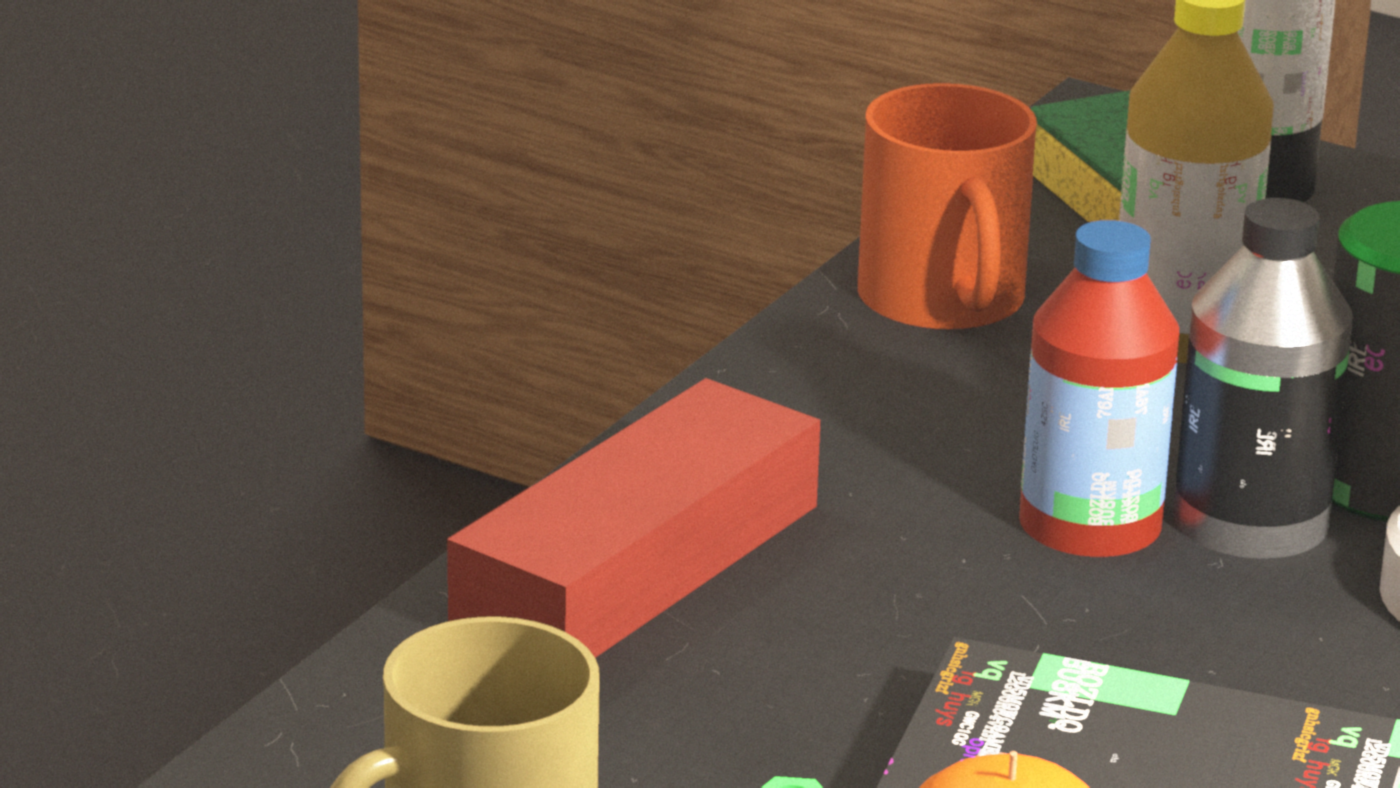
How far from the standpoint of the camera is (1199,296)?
5.477ft

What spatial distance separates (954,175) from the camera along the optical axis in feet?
5.993

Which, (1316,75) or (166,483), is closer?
(1316,75)

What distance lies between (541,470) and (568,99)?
0.334m

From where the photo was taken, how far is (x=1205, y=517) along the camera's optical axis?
66.47 inches

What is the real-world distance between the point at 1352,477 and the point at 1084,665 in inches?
8.16

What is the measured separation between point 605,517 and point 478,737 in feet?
0.914

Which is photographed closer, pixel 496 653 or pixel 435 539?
pixel 496 653

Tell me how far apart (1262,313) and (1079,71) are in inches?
49.63

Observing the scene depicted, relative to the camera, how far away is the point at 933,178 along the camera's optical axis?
182.9 centimetres

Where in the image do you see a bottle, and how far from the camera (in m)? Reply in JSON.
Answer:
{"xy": [1196, 152], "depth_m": 1.790}

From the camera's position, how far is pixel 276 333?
11.641 ft

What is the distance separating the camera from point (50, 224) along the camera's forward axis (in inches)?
146.74

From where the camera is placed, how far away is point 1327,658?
1619 mm

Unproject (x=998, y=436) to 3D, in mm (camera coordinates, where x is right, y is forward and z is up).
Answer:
(130, 1774, -18)

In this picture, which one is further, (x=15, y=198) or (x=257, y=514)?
(x=15, y=198)

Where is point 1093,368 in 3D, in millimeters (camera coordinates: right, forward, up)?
(159, 1644, 10)

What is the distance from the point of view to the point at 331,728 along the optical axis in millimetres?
1556

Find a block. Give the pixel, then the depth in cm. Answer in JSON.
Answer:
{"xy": [640, 517], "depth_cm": 162.1}
